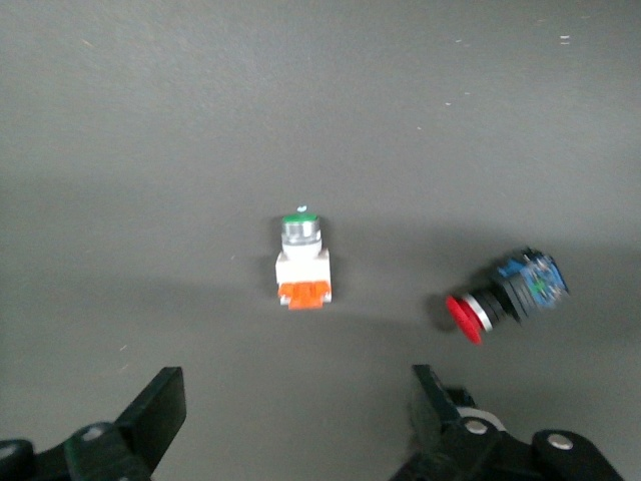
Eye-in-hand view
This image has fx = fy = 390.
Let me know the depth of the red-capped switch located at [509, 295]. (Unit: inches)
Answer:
About 10.6 in.
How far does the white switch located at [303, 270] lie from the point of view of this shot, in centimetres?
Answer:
About 26.7 cm.
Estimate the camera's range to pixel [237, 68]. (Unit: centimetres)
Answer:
About 25.8 cm.
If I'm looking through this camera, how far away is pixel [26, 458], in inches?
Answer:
About 3.8 in.
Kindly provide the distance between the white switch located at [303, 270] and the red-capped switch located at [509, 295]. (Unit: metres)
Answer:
About 0.144 m.
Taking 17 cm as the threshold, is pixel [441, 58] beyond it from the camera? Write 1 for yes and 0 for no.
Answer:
1
